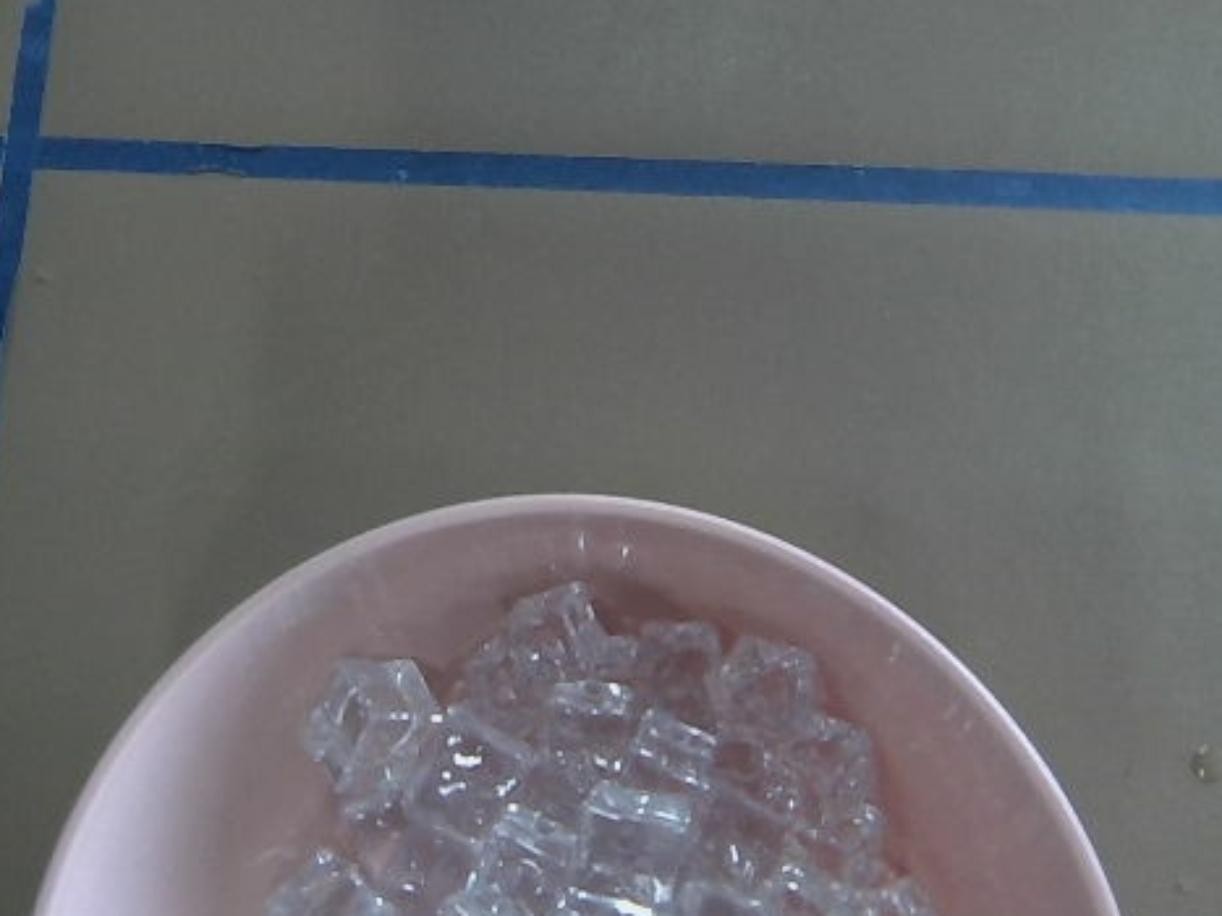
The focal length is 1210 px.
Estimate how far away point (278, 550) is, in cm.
33.3
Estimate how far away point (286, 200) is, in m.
0.348
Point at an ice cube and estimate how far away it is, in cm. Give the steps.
Pixel: (367, 728)
Endpoints: (338, 791), (403, 660)
Span in the image = sqrt((403 - 338)^2 + (791 - 660)^2) = 146 px
Real span ≈ 3.3 cm
Depth = focal length * real span / span in the image = 1210 * 3.3 / 146 = 27.3 cm
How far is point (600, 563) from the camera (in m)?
0.273
